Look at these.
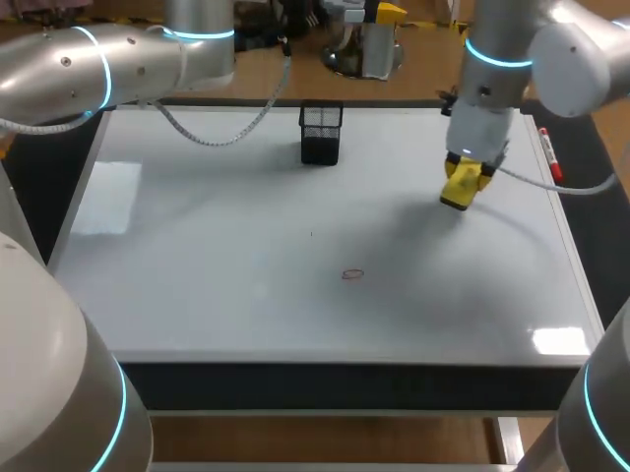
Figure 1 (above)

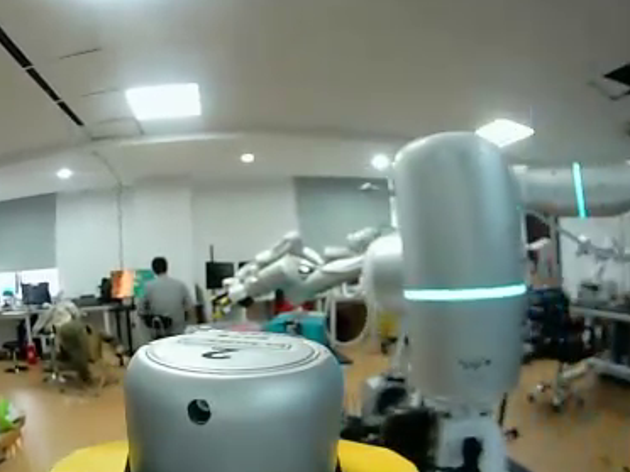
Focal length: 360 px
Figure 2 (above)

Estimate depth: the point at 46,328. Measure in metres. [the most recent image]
about 2.97 m
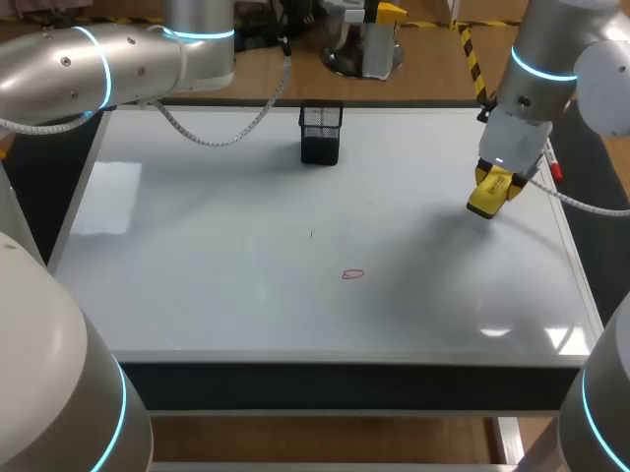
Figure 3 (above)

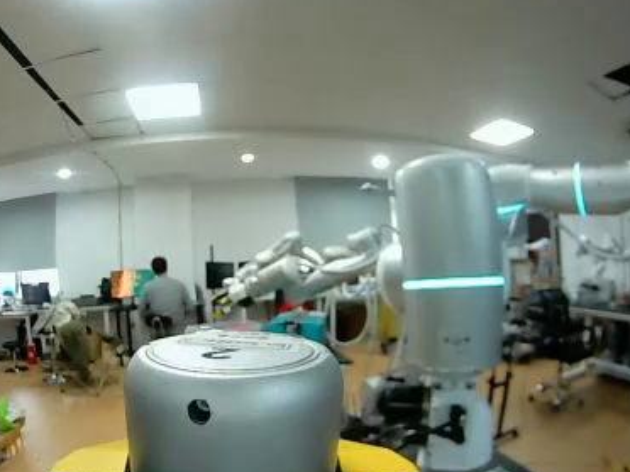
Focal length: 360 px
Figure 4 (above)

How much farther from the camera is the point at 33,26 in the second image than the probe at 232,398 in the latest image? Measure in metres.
1.27 m
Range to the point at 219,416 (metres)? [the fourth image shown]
about 0.06 m
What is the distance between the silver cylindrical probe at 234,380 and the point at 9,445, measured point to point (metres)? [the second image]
about 2.54 m
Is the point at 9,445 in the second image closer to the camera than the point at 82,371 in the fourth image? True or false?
true
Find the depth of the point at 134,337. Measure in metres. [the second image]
about 4.16 m
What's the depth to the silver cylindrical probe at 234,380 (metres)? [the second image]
about 0.06 m
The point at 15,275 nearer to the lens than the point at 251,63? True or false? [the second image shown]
false
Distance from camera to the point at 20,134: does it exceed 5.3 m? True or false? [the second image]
false
